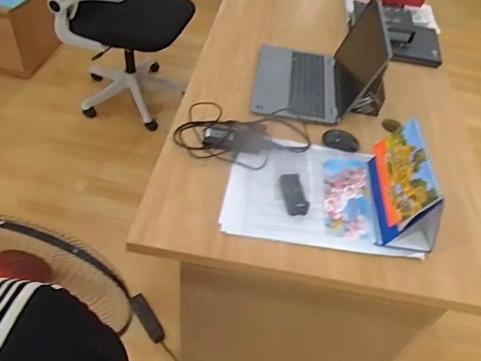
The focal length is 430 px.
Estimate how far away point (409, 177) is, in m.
0.860
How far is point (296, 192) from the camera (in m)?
0.958
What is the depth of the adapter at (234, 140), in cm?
107.1
